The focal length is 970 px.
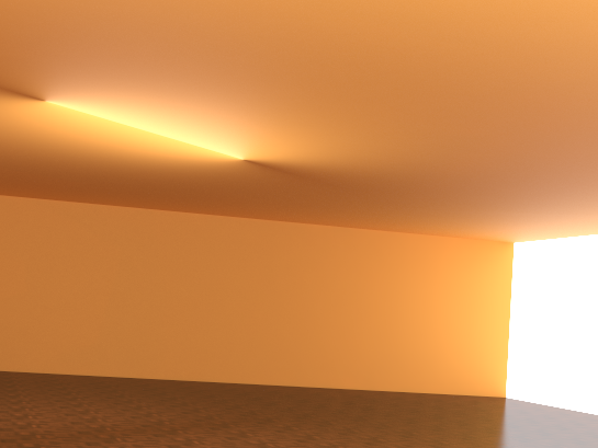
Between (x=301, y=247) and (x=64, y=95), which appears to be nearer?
(x=64, y=95)

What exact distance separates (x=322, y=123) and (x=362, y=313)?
5.61 meters

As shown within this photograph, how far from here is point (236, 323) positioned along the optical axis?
9.99 meters

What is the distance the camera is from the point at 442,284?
10759 mm

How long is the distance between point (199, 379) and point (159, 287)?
40.4 inches

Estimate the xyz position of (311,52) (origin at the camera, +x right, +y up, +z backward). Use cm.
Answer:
(4, 65, -374)

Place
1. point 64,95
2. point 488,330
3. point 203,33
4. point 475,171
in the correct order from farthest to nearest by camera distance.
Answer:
point 488,330 > point 475,171 > point 64,95 > point 203,33

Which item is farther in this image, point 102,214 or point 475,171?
point 102,214

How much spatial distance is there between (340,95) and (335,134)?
90cm

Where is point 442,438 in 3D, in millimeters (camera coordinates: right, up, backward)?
(919, -1382, -6297)

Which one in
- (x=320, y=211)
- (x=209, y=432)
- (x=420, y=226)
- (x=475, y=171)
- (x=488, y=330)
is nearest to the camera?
(x=209, y=432)

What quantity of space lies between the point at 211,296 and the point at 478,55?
21.6ft

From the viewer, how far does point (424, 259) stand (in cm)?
1071

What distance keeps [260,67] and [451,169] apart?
256 centimetres

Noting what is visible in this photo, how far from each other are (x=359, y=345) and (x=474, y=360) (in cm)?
135

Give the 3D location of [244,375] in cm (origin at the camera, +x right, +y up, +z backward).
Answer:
(-57, -156, -997)

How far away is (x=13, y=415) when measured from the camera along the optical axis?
5.71 metres

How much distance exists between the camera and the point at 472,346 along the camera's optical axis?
1082 centimetres

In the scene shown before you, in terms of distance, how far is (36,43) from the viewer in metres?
3.79

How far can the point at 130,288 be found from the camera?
9.66 meters

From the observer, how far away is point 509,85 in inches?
162

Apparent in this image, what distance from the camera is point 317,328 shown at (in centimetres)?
1026

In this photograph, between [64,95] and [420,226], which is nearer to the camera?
[64,95]
